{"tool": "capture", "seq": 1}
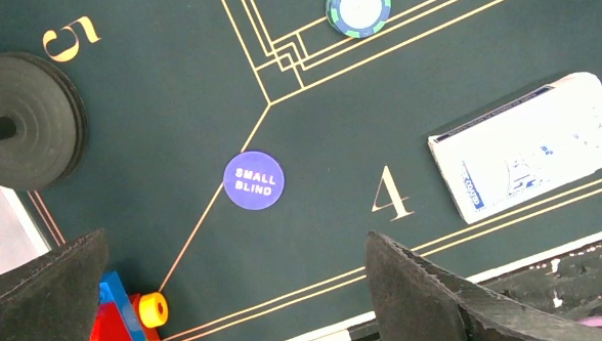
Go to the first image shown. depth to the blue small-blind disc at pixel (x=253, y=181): 0.34 m
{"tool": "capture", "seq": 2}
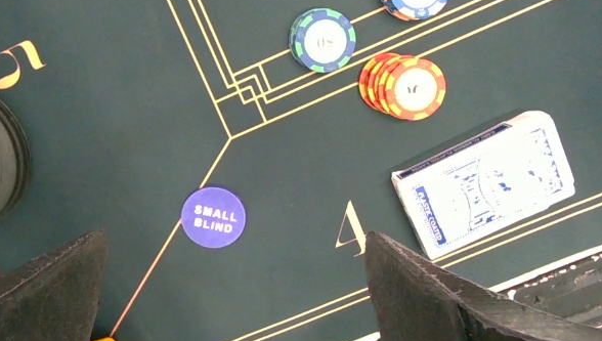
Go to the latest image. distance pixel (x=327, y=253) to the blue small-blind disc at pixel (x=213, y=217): 0.09 m
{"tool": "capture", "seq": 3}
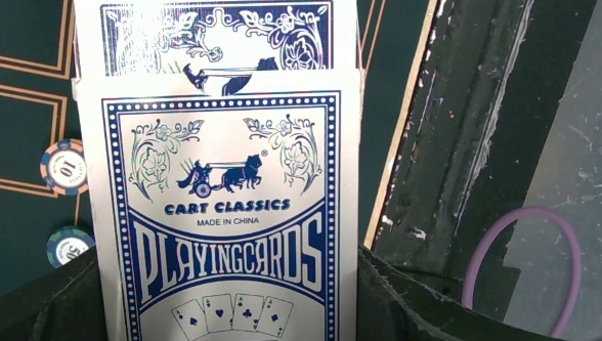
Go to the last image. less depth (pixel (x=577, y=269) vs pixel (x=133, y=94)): Pixel (x=133, y=94)
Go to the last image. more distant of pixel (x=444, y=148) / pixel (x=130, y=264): Pixel (x=444, y=148)
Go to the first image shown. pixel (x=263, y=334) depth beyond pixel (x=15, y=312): 0.30 m
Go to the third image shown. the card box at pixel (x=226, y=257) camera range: 0.10 m
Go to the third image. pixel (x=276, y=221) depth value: 0.10 m
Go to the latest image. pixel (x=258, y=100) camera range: 0.10 m
